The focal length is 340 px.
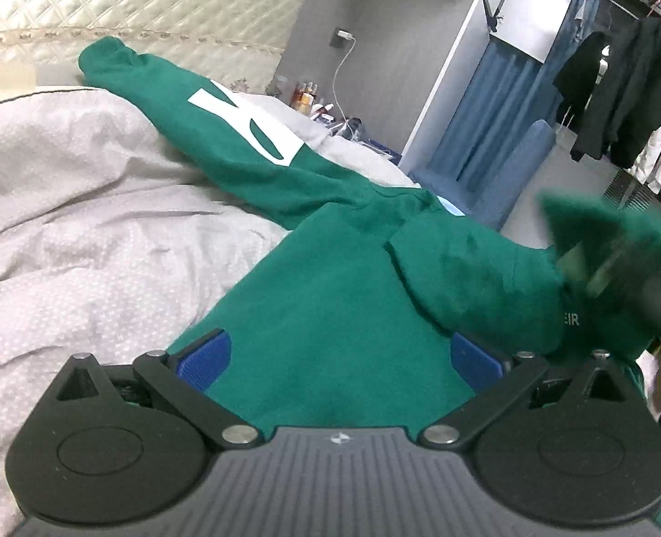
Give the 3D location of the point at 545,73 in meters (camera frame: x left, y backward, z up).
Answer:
(-1.266, -1.483, 1.140)

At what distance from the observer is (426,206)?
586 millimetres

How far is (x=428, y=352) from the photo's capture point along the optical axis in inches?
12.60

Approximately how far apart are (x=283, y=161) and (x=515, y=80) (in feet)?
6.257

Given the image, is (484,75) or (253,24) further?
(484,75)

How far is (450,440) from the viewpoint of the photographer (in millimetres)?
59

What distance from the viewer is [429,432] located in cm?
6.2

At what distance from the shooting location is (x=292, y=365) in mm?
225

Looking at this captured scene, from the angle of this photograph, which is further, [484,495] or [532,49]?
[532,49]

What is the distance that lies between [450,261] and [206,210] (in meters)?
0.308

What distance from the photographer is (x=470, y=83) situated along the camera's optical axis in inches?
69.24

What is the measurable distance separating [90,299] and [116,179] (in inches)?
6.84

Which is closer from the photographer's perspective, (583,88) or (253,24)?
(253,24)

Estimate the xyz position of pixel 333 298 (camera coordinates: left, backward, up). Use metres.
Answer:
(-0.003, -0.308, -0.027)

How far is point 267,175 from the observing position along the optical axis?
1.397ft

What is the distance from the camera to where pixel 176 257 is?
0.286 meters

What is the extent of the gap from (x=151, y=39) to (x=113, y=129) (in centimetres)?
45.1

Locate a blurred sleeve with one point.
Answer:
(617,240)
